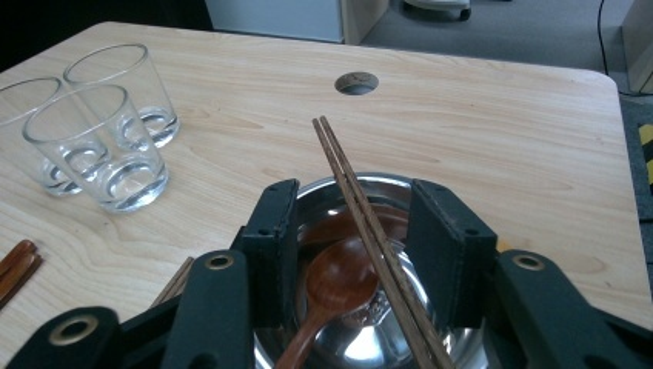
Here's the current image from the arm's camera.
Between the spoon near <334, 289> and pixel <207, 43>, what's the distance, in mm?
My estimate is 451 mm.
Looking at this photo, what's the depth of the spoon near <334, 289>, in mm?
The spoon near <334, 289> sits about 188 mm away.
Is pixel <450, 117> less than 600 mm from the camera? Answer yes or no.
yes
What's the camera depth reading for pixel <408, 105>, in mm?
341 mm.
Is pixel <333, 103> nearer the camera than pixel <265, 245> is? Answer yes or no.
no
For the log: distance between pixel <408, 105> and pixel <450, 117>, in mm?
Close to 44 mm.
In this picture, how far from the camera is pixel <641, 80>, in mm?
The depth is 1174 mm.
